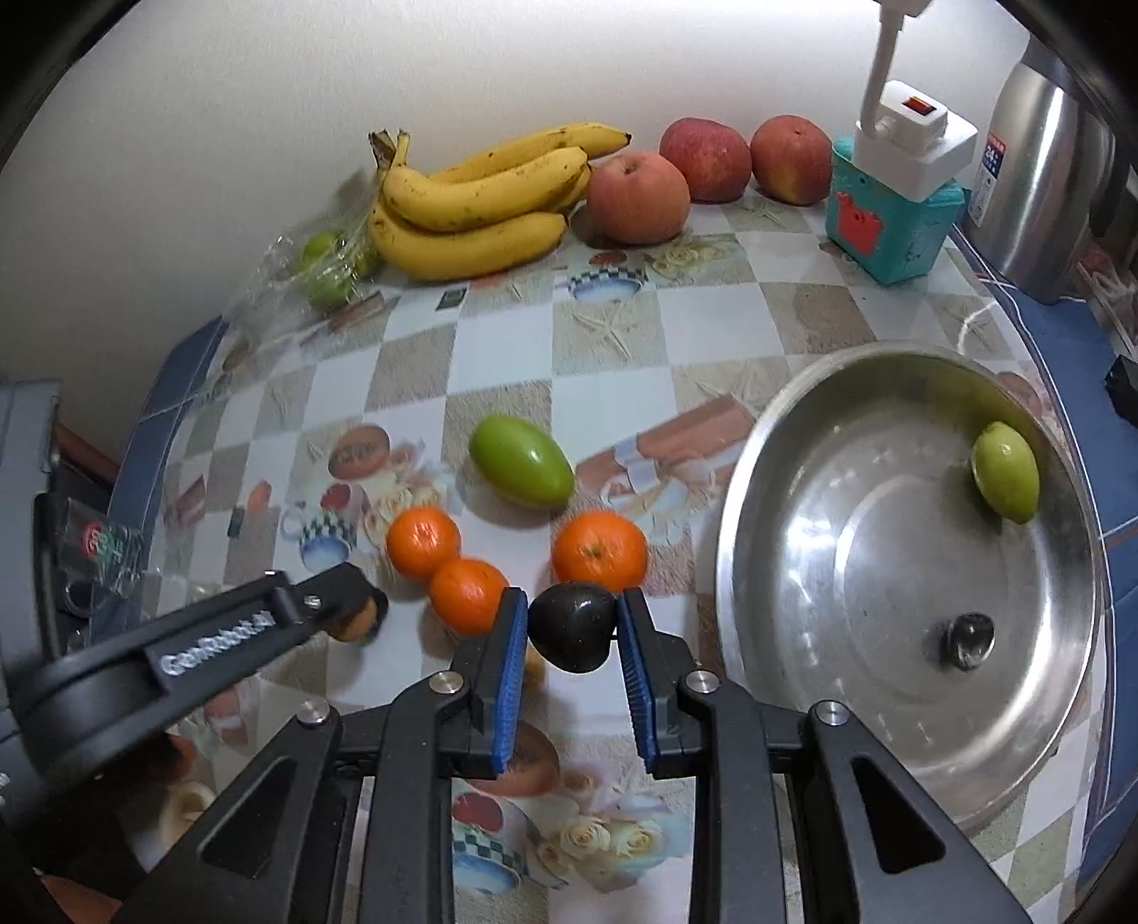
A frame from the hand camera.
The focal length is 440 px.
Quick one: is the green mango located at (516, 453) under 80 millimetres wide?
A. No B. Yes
B.

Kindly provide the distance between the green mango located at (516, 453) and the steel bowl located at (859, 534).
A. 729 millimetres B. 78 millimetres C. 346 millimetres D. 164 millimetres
D.

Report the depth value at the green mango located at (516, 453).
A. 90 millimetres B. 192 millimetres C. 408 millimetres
B.

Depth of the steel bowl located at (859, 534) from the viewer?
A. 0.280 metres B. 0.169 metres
B.

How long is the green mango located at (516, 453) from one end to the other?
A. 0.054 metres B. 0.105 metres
A.

